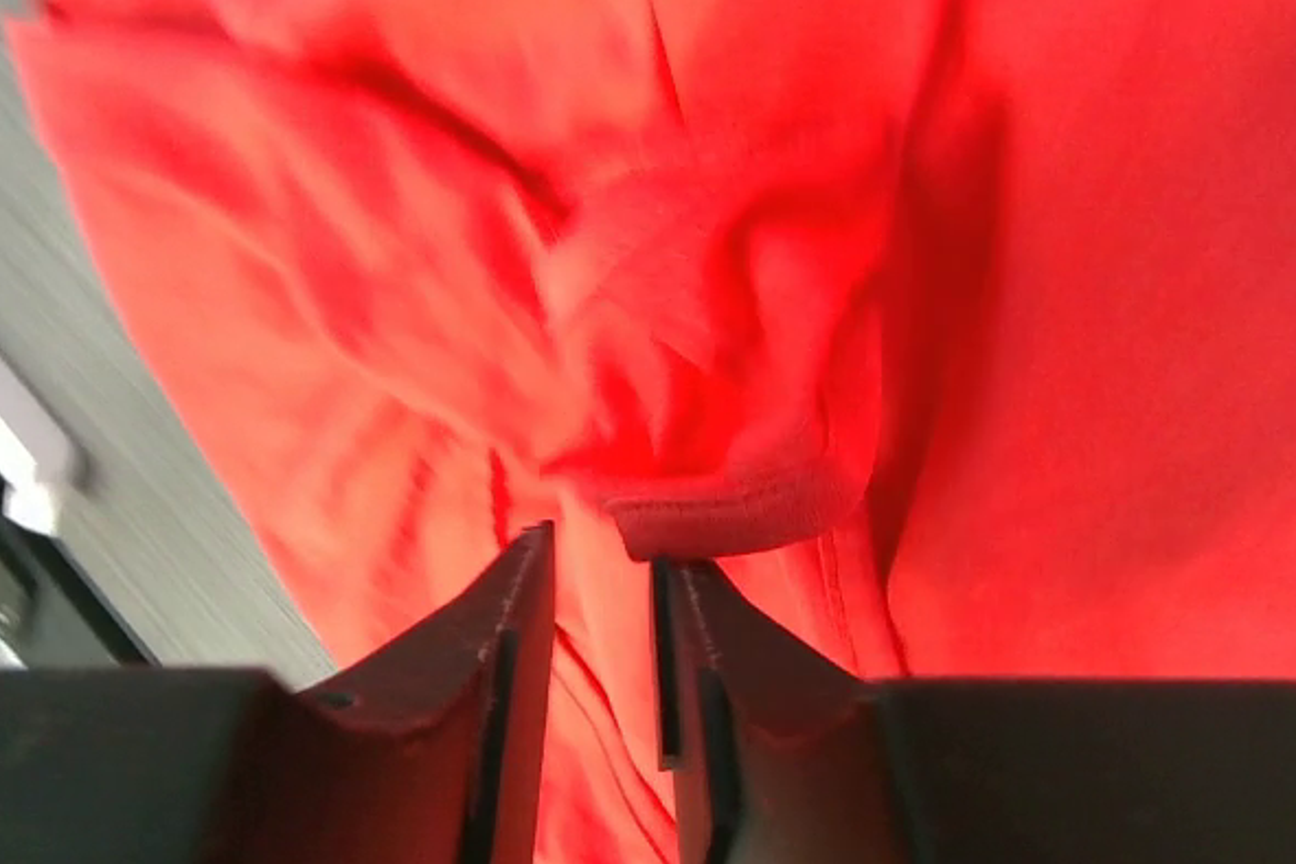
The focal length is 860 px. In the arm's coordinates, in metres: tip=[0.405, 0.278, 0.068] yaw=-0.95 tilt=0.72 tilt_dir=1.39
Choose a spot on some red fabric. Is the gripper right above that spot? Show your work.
Red fabric: at (869, 259)
Going straight down, the gripper lands at: (704, 475)
Offset right in the picture ≈ 0.032 m
Offset up in the picture ≈ 0.048 m
Picture right, in the arm's axes = (cos(yaw), sin(yaw)) = (cos(-0.95), sin(-0.95)) = (0.582, -0.813)
Picture up, in the arm's axes = (-sin(yaw), cos(yaw)) = (0.813, 0.582)
Move = offset right × picture right + offset up × picture up = 0.032 × (0.582, -0.813) + 0.048 × (0.813, 0.582) = (0.058, 0.002) m
Target = tip + move = (0.405, 0.278) + (0.058, 0.002) = (0.463, 0.280) m
Distance to move = √(0.058² + 0.002²) = 0.058 m
Lined up (within 0.02 m)? 0.058 ≥ 0.02, so no
